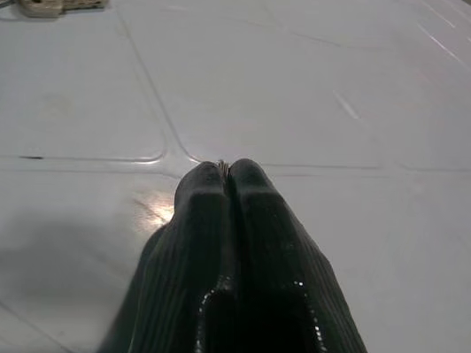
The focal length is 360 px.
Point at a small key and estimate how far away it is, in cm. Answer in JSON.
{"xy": [41, 1], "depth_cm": 15.5}
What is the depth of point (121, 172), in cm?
12.1
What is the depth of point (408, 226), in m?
0.154
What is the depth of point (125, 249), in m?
0.104
